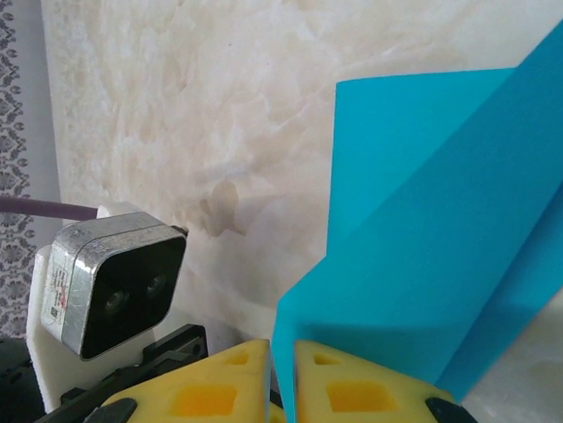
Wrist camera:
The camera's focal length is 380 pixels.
- Which is closest to the camera between pixel (552,95) and pixel (206,321)?
- pixel (552,95)
- How far from pixel (552,95) is pixel (206,321)?
- 0.192 meters
- What's the camera's distance to pixel (33,225)?
- 0.626 meters
- What distance is pixel (391,392) from the camera at?
- 0.067 meters
- Give me the depth of pixel (264,37).
- 0.153 meters
